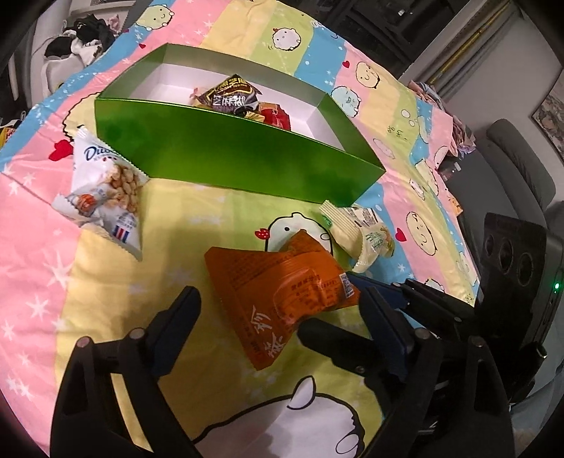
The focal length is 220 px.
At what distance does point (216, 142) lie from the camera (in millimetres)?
142

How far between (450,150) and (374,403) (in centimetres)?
95.0

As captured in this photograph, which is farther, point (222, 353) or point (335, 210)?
point (335, 210)

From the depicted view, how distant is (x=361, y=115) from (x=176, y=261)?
24.80 inches

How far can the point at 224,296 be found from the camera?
0.399 feet

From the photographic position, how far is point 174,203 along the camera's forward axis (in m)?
0.16

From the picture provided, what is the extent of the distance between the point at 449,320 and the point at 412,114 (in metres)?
0.74

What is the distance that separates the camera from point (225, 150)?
15.1 cm

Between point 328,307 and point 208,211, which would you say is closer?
point 328,307

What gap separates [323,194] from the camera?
0.22 meters

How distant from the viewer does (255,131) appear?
0.463ft

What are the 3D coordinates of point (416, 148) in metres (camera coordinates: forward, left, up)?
(0.625, -0.477, 0.291)

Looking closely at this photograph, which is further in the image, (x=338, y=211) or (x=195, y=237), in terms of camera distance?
(x=338, y=211)

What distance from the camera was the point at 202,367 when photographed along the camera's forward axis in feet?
0.33

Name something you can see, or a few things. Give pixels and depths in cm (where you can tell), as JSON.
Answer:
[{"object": "pastel-striped cartoon sheet", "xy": [105, 317]}, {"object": "green box", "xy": [229, 151], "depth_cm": 15.2}, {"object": "orange snack packet", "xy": [278, 288], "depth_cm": 11.3}]

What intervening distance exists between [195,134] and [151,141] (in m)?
0.03

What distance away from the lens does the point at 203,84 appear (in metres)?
0.25

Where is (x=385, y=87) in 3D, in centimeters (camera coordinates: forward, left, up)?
(53.4, -33.6, 46.5)
